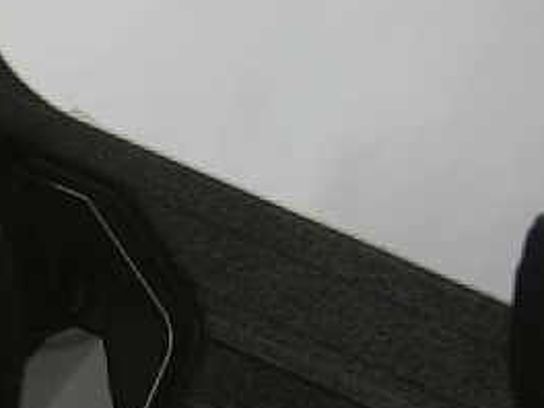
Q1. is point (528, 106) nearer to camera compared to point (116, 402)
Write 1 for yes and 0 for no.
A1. 1

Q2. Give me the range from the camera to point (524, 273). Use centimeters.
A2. 11.8cm

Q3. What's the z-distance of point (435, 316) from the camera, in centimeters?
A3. 97.8cm

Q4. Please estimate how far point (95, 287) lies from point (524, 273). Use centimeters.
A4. 77.0cm

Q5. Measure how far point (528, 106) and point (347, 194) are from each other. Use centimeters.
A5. 5.4cm

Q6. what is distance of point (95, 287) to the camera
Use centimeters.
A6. 86.5cm

